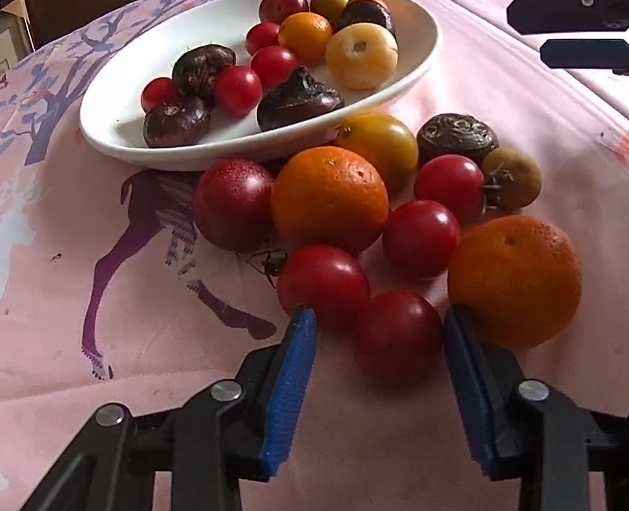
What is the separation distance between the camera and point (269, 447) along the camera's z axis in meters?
0.073

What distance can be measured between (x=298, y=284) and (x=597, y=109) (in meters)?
0.223

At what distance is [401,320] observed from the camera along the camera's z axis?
0.381 feet

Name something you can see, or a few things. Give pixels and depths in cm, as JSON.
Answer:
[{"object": "yellow fruit", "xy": [360, 46], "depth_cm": 20.5}, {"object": "white plate", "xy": [133, 130], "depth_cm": 24.0}, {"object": "red tomato", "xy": [396, 334], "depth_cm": 11.5}, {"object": "big orange", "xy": [516, 280], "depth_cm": 10.4}]

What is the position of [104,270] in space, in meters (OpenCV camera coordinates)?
(-0.109, 0.009, 0.184)

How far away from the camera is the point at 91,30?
465 millimetres

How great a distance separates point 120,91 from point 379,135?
0.218m

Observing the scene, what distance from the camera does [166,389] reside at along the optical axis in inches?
5.58

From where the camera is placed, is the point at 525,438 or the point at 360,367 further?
the point at 360,367

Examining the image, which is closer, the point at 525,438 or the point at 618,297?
the point at 525,438

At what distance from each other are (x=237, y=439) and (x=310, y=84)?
6.61 inches

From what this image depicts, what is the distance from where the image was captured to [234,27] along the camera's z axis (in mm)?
313

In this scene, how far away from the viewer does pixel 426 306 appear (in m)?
0.120

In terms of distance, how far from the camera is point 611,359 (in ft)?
0.367

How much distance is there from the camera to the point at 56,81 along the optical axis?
37.2cm

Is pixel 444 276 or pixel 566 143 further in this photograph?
pixel 566 143

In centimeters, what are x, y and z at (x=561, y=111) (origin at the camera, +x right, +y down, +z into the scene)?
(15.1, -8.8, 19.9)

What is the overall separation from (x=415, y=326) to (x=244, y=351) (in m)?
0.067
